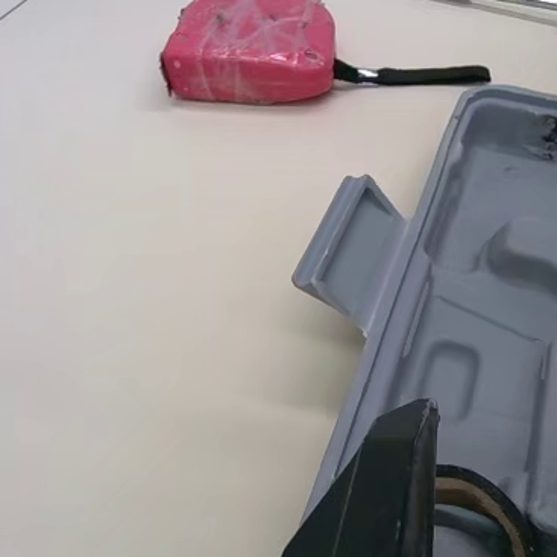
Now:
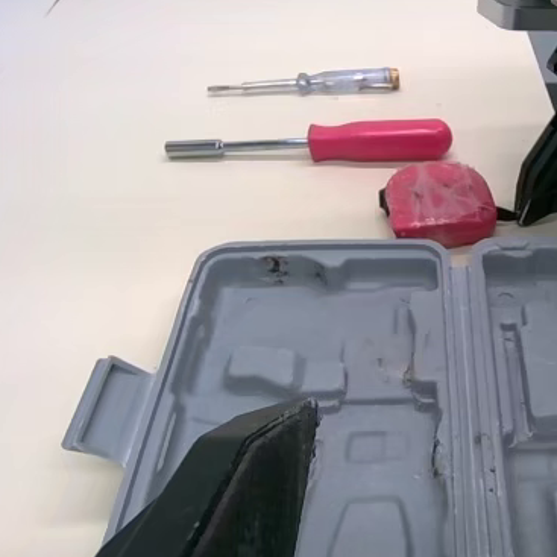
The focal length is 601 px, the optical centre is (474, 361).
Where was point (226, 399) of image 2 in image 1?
[489, 284]
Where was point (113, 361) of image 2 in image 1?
[367, 185]
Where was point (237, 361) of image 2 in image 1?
[515, 236]
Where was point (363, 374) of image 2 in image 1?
out of view
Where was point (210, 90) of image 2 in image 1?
out of view
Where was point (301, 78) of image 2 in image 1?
out of view
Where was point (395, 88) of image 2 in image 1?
out of view
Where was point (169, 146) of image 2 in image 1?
out of view
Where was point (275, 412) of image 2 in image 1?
on the gripper
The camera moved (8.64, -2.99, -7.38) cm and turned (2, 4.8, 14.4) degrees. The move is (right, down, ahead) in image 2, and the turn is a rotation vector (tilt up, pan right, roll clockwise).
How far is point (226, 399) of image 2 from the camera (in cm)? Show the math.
Same point in image 1: (489, 284)
Lens distortion: small
Without the rotation = (489, 284) rotated by (-2, -4.8, -14.4) degrees = (422, 310)
Shift in x = 422 − 226 = 196 px
Pixels from centre = 422 − 474 = -52 px
Depth = (focal length × move right − pixels from centre × move ahead) ÷ shift = (601 × 8.64 − (-52) × (-7.38)) ÷ 196 = (5192.64 − 383.76) ÷ 196 = 4808.88 ÷ 196 = 24.5 cm
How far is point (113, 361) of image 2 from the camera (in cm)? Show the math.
Same point in image 1: (367, 185)
Lens distortion: small
Without the rotation = (367, 185) rotated by (-2, -4.8, -14.4) degrees = (277, 243)
Shift in x = 277 − 113 = 164 px
Pixels from centre = 277 − 474 = -197 px
Depth = (focal length × move right − pixels from centre × move ahead) ÷ shift = (601 × 8.64 − (-197) × (-7.38)) ÷ 164 = (5192.64 − 1453.86) ÷ 164 = 3738.78 ÷ 164 = 22.8 cm
